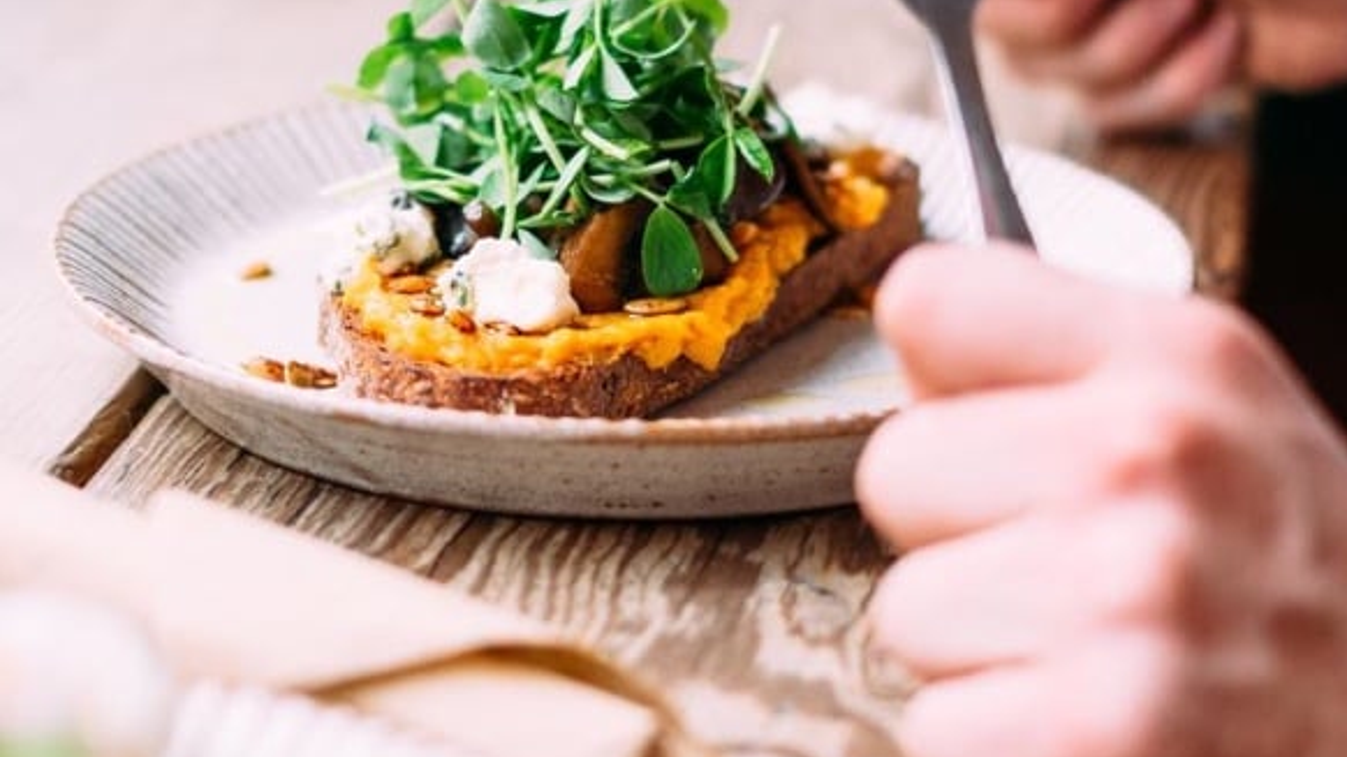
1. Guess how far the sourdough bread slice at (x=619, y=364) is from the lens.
77.8 centimetres.
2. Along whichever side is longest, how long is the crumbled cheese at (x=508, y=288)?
Maybe 2.8 centimetres.
